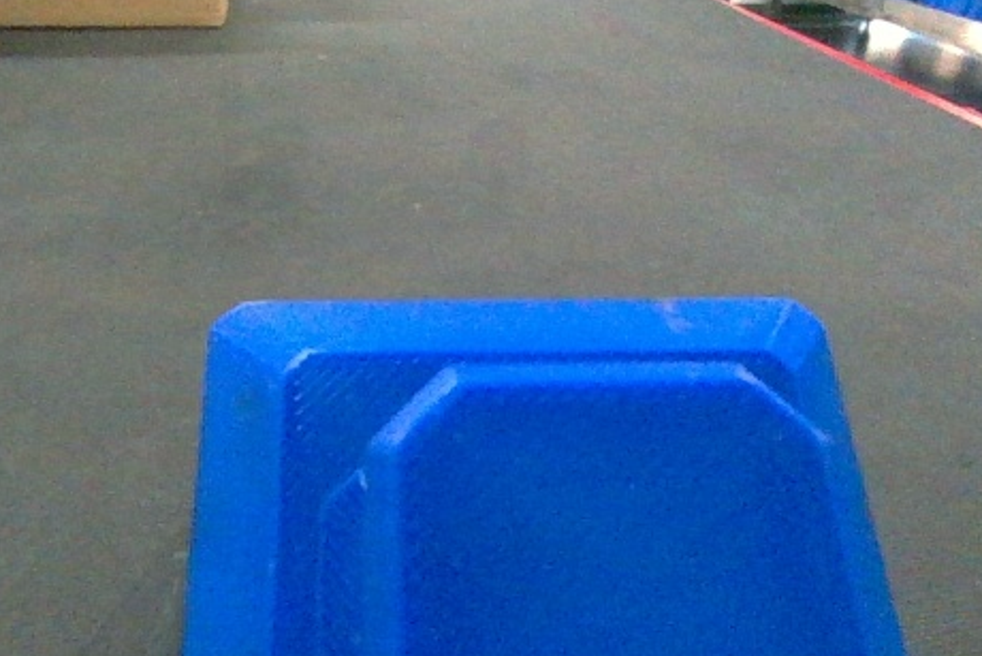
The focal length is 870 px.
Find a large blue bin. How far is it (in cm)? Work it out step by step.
Position in the image: (699, 612)
Endpoints: (195, 540), (874, 540)
Size in the image = 874 − 195 = 679 px
Real size ≈ 5.0 cm
Depth = focal length × real size ÷ size in the image = 870 × 5.0 ÷ 679 = 6.4 cm
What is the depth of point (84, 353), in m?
0.487
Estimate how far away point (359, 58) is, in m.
1.002
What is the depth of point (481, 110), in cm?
87.1
